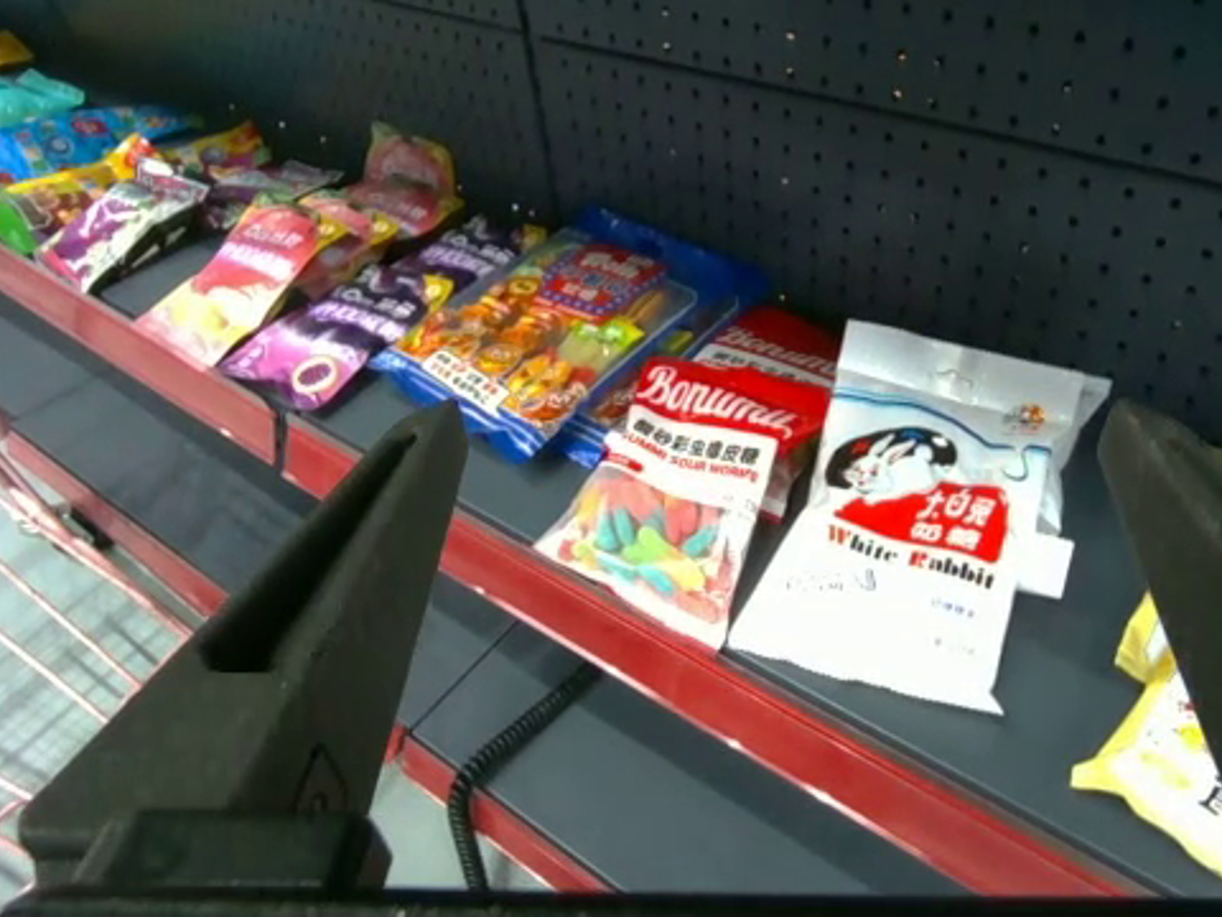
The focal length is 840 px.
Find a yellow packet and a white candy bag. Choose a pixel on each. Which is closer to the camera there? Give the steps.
Yellow packet: at (1151, 765), depth: about 37.8 cm
White candy bag: at (879, 607), depth: about 43.1 cm
Depths: 37.8 < 43.1
Answer: yellow packet
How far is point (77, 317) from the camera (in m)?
0.719
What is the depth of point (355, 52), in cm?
76.2
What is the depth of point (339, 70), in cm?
79.3
